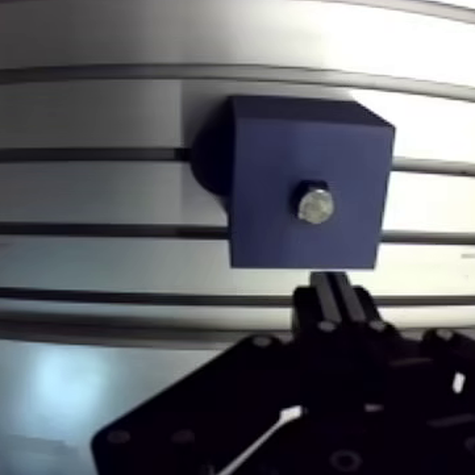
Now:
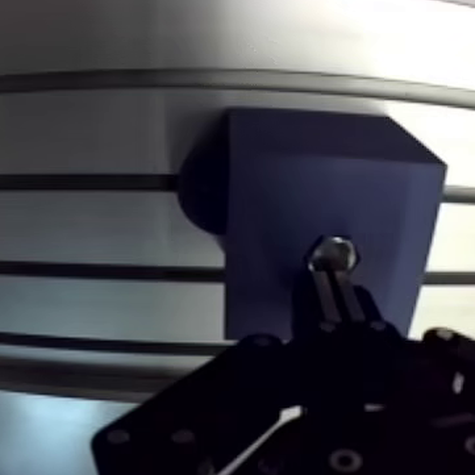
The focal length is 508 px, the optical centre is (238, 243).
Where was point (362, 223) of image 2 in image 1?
[333, 171]
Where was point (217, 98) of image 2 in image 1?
[220, 87]
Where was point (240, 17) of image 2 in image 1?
[240, 24]
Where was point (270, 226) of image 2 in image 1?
[265, 174]
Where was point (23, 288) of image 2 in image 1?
[55, 247]
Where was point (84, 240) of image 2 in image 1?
[111, 203]
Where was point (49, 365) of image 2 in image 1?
[73, 318]
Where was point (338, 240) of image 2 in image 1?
[319, 191]
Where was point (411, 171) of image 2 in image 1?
[369, 133]
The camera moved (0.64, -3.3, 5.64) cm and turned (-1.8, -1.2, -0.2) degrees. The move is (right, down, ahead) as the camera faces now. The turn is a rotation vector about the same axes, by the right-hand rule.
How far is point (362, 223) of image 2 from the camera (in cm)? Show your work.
In image 1: (333, 171)
Lens distortion: small
Without the rotation = (333, 171) rotated by (1.8, 1.2, 0.2) degrees = (345, 155)
Disparity in y = 155 - 223 = -68 px
Pixels from centre = 155 - 243 = -88 px
Depth = (focal length * move down - pixels from centre * move ahead) / disparity = (508 * (-3.3) - (-88) * 5.64) / (-68) = (-1676.4 - (-496.32)) / (-68) = -1180.08 / (-68) = 17.4 cm
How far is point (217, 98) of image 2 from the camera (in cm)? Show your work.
In image 1: (220, 87)
Lens distortion: too large to triangulate
Depth ~ 21.8 cm
